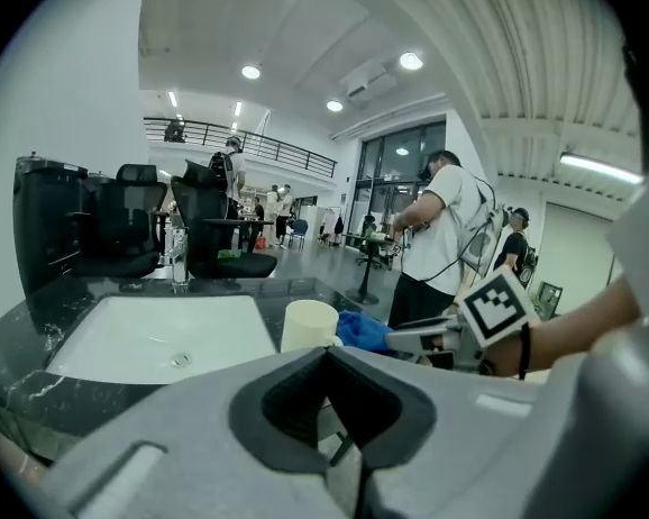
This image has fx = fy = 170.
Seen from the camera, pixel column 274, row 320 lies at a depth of 36.8 cm.
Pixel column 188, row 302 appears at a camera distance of 36.0 cm.
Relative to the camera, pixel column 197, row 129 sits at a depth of 382.4 cm.
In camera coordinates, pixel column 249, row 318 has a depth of 35.9 cm.
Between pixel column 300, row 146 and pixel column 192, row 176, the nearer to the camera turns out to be pixel column 192, row 176.
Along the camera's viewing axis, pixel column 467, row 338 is 14.8 cm out.
